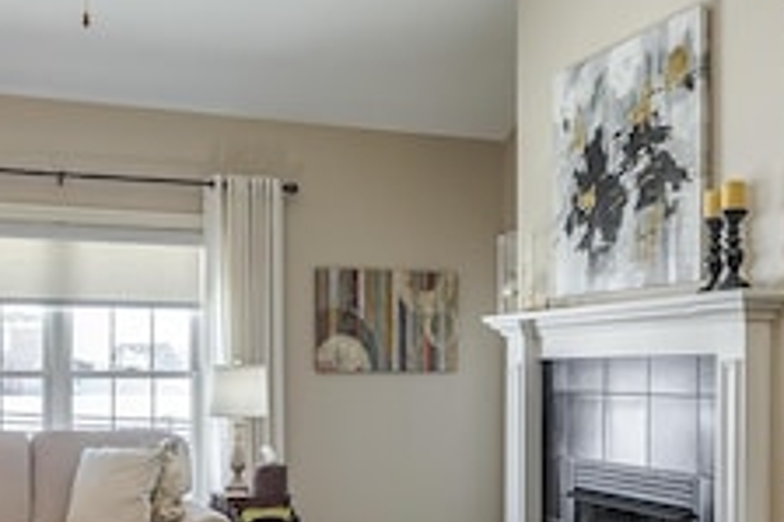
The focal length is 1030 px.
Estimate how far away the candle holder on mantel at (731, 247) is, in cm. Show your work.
Endpoints: (731, 207), (733, 289)
Physical size ≈ 28.2 cm
Size in pixels = √((733 − 731)² + (289 − 207)²) = 82 px
Depth = focal length × physical size ÷ size in pixels = 1030 × 28.2 ÷ 82 = 354.2 cm
